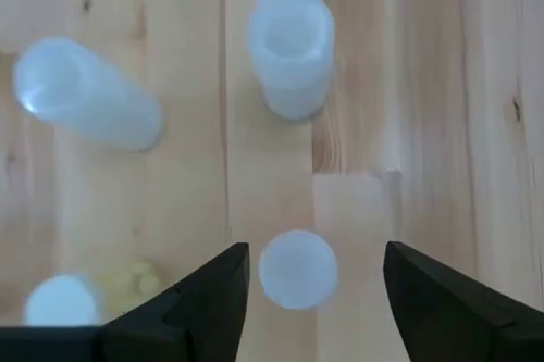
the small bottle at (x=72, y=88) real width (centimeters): 3
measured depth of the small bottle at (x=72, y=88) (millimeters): 129
